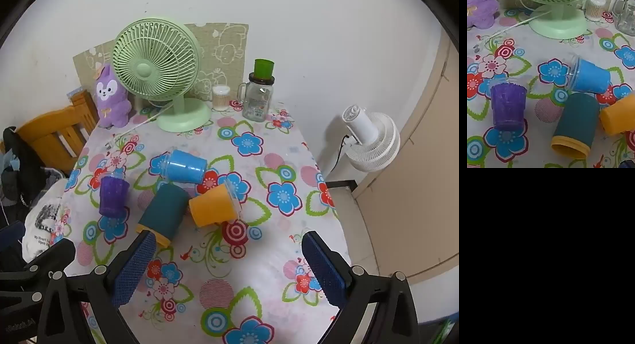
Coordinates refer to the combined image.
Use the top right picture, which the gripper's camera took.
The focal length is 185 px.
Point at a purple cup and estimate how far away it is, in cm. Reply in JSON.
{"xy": [508, 107], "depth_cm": 30.8}
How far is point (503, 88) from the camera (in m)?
0.313
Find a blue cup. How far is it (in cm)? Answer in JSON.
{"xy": [590, 76], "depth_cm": 34.4}
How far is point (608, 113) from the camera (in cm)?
31.3
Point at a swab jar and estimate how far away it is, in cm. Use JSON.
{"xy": [595, 8], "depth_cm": 49.1}
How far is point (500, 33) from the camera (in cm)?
48.8
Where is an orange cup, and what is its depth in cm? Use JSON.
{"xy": [623, 110], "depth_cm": 30.6}
